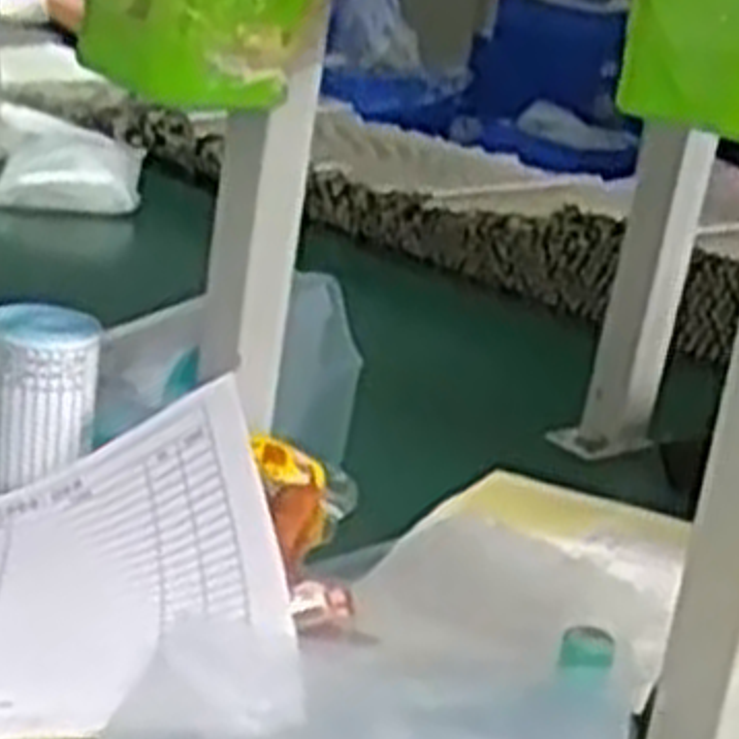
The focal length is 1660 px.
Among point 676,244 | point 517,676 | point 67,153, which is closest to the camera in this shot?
point 517,676

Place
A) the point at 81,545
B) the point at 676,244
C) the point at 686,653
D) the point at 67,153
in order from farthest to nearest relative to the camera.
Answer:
the point at 67,153 > the point at 676,244 > the point at 81,545 > the point at 686,653

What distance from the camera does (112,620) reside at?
721 mm

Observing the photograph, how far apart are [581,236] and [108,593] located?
725mm

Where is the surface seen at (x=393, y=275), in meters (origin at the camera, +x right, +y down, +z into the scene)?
(0.022, -0.090, 1.604)

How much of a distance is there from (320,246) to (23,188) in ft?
0.953

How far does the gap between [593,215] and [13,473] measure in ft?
2.180

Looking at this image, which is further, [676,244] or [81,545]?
[676,244]

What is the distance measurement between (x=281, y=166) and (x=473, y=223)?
26.88 inches

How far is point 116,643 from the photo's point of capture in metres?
0.705

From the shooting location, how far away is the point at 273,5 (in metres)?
0.720

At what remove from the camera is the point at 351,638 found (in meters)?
0.762

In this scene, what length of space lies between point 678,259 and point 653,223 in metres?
0.027

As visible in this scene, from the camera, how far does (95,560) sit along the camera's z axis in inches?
30.39

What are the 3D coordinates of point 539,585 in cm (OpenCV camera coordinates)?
(8.1, 10.3, 80.1)

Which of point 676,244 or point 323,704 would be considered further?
point 676,244

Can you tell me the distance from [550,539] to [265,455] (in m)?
0.158

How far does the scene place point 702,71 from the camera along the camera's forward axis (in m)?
0.504

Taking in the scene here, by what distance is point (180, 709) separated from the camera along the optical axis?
25.53 inches

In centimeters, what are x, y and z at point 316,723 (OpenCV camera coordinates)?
(-2.1, 14.2, 66.3)

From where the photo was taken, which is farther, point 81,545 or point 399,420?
point 399,420

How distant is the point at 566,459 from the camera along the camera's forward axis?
1.054 metres

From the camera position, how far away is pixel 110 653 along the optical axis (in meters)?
0.697
